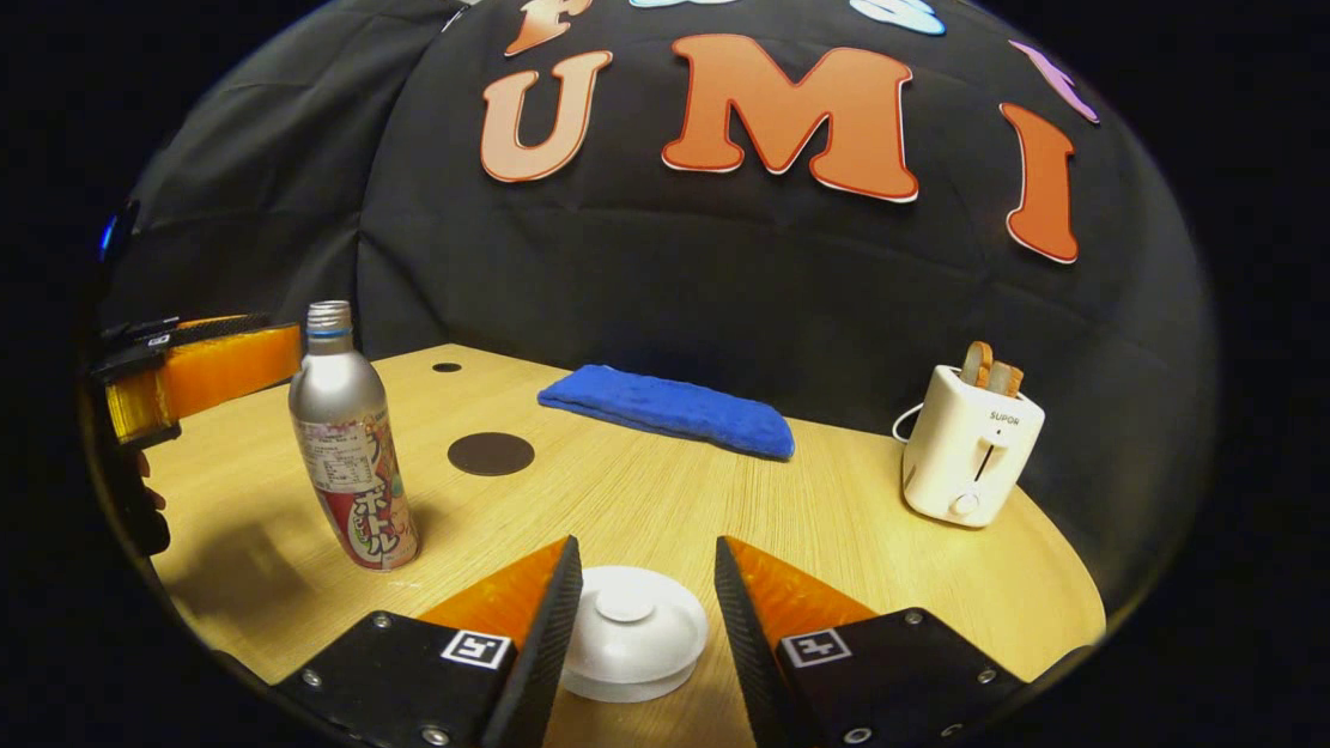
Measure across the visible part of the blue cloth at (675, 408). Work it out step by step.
Real size ≈ 35.8 cm
Opposite edges: (556, 382), (790, 434)
Apparent size = sqrt((790 - 556)^2 + (434 - 382)^2) = 240 px
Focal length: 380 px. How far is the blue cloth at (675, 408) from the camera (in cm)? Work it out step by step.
Distance = focal length * real size / apparent size = 380 * 35.8 / 240 = 56.7 cm
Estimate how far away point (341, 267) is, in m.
0.644
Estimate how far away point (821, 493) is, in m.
0.384
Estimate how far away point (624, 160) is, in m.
0.516
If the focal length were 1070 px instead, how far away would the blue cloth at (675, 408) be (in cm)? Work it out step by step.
Distance = focal length * real size / apparent size = 1070 * 35.8 / 240 = 159.6 cm
